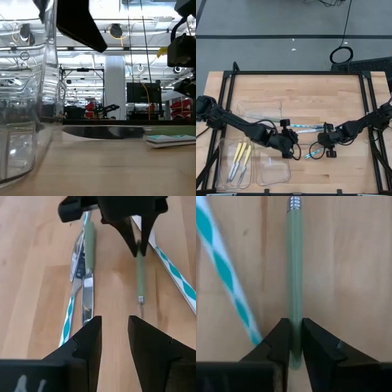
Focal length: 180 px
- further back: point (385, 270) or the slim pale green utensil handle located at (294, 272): point (385, 270)
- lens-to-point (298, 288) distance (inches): 3.6
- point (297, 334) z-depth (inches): 3.6
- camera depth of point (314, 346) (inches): 3.1
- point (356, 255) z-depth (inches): 4.2
